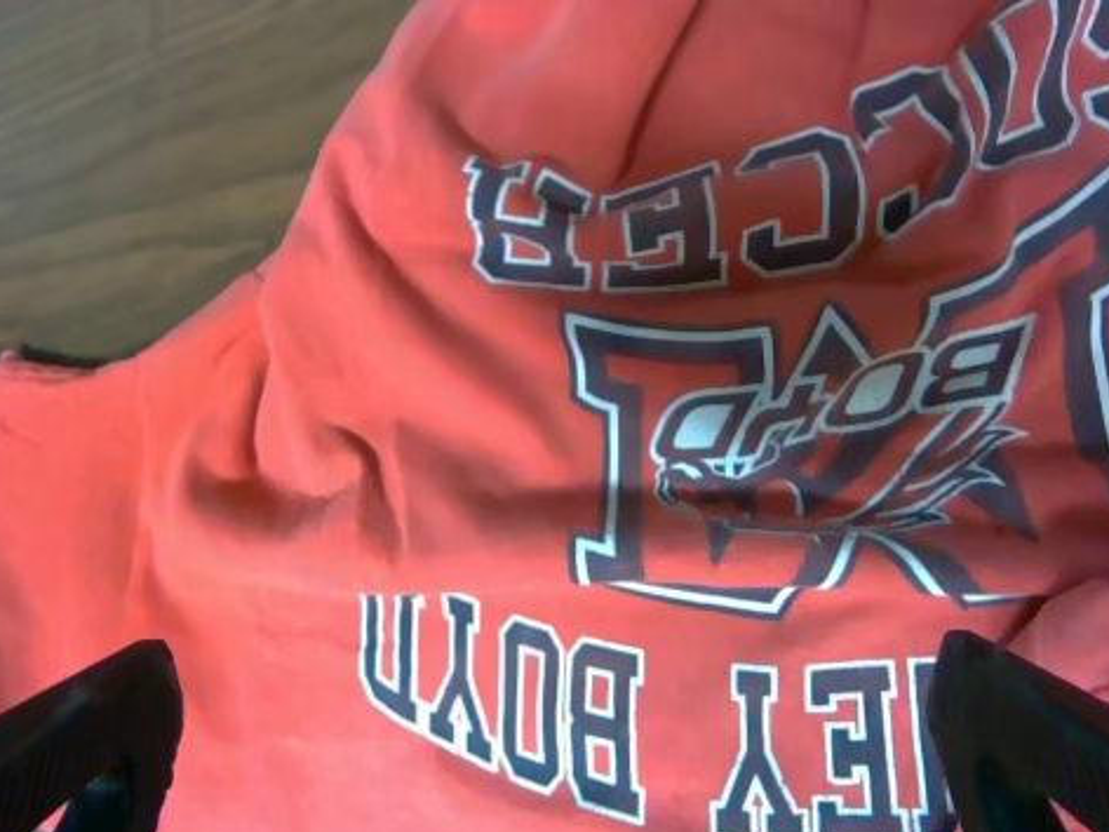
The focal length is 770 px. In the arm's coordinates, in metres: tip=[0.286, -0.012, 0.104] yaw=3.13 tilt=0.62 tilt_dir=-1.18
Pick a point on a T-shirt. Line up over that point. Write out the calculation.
T-shirt: at (414, 424)
Going straight down, the gripper lands at: (660, 607)
Offset right in the picture ≈ -0.070 m
Offset up in the picture ≈ 0.049 m
Picture right, in the arm's axes = (cos(yaw), sin(yaw)) = (cos(3.13), sin(3.13)) = (-1.000, 0.012)
Picture up, in the arm's axes = (-sin(yaw), cos(yaw)) = (-0.012, -1.000)
Move = offset right × picture right + offset up × picture up = -0.070 × (-1.000, 0.012) + 0.049 × (-0.012, -1.000) = (0.069, -0.050) m
Target = tip + move = (0.286, -0.012) + (0.069, -0.050) = (0.355, -0.062) m
Distance to move = √(0.069² + (-0.050)²) = 0.085 m
Lined up before moving (within 0.02 m)? 0.085 ≥ 0.02, so no
